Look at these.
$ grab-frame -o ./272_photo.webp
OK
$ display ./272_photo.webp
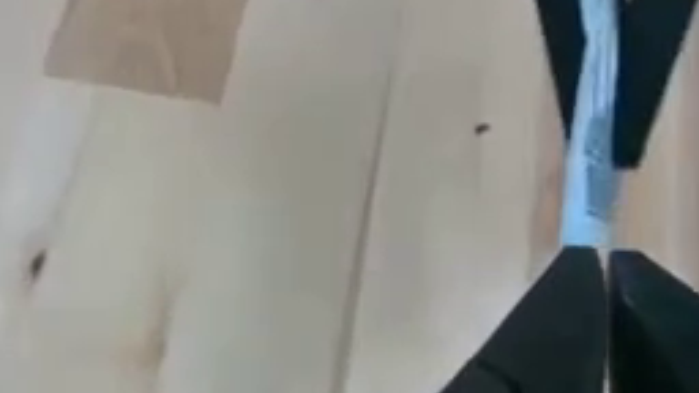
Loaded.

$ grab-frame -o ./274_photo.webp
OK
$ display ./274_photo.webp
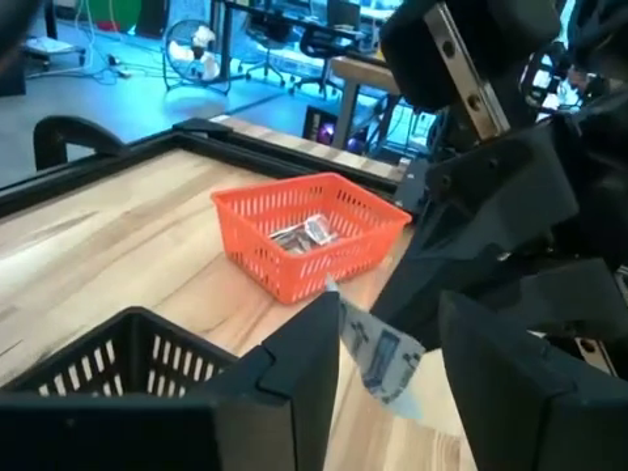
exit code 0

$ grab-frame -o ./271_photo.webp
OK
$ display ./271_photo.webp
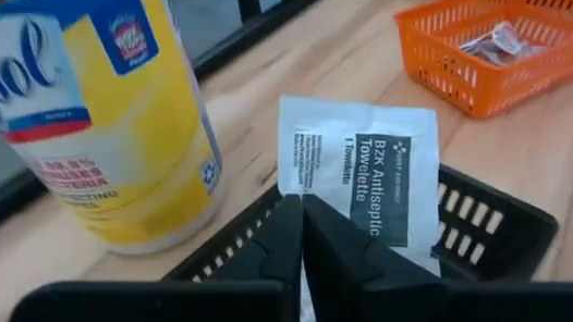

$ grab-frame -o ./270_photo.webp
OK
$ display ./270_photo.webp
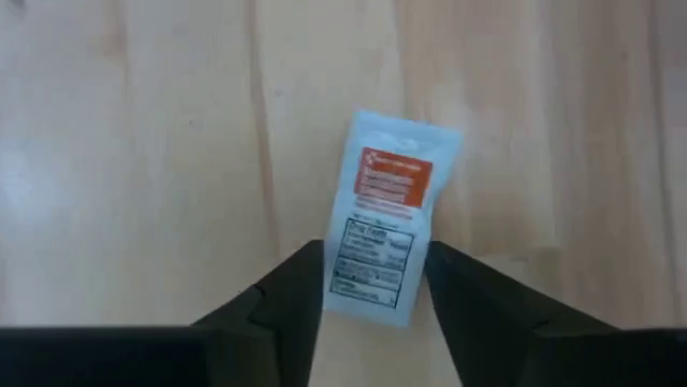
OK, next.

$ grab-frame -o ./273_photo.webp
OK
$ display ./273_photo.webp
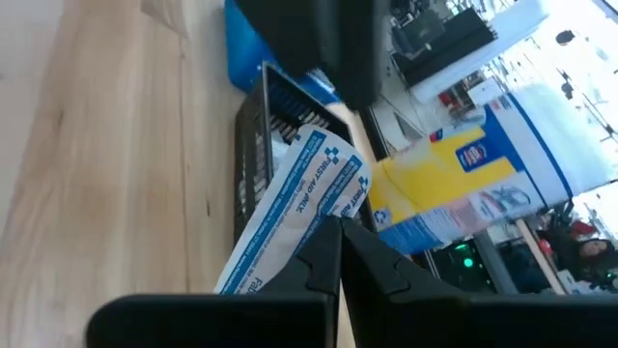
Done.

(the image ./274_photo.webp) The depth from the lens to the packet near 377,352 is 5 inches.
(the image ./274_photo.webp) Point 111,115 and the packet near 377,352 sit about 137 inches from each other.
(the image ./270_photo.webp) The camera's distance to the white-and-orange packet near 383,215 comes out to 4 inches.
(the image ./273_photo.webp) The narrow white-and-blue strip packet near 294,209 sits 5 inches from the camera.
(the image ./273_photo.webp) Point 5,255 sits 5 inches from the camera.
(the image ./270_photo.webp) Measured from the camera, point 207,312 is 4 inches away.
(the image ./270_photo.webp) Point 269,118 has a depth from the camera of 4 inches.
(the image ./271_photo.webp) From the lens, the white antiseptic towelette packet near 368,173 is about 5 inches away.
